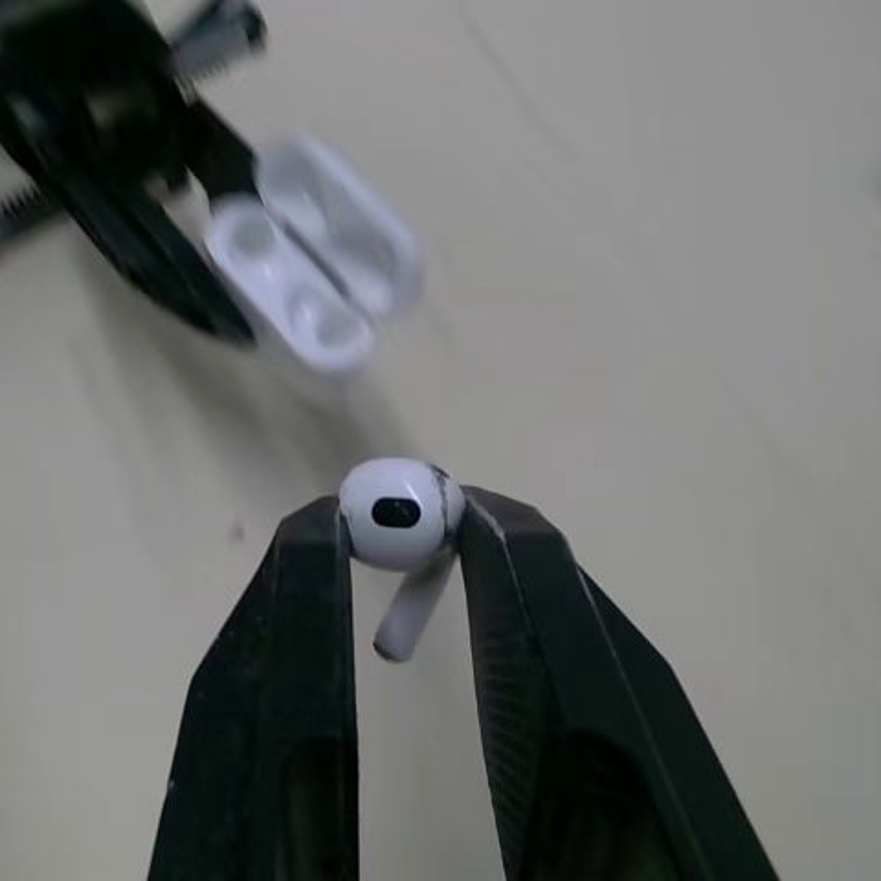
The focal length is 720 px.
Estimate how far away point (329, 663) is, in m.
0.065
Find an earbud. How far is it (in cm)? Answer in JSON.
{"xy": [401, 503], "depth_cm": 9.7}
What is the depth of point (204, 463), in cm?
27.7
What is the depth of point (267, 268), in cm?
18.8
